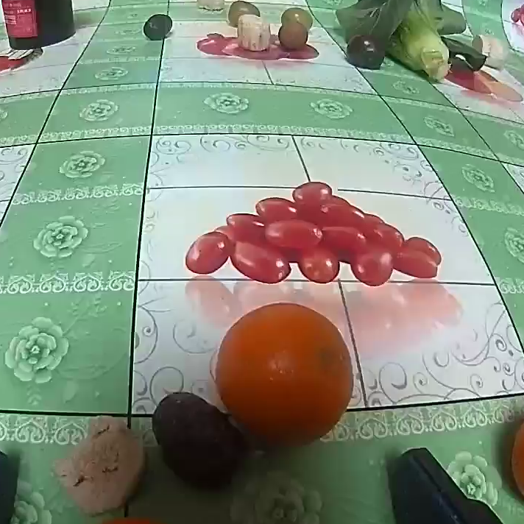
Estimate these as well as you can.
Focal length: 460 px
Were both items moved onto the same ray from the camera without changing their distances, which would be the occluder, the black jar or the pale chunk? Return JSON.
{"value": "the pale chunk"}
If the camera were pointing due north, would the dark passion fruit at pixel (198, 437) be east or west of the big orange at pixel (283, 372)? Return JSON.
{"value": "west"}
Were the two exactly the same model, which would appear tinier in this gripper's view, the big orange at pixel (283, 372) or the black jar? Return JSON.
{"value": "the black jar"}
Turn the picture upside down. Is the dark passion fruit at pixel (198, 437) now to the right or left of the pale chunk? Return JSON.
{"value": "left"}
If a flashlight at the big orange at pixel (283, 372) were aimed straight at the black jar, which way across the photo would its beam point, right or left? Return JSON.
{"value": "left"}
If the camera were level and pointing due north, would the black jar be toward the west or east? Return JSON.
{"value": "west"}
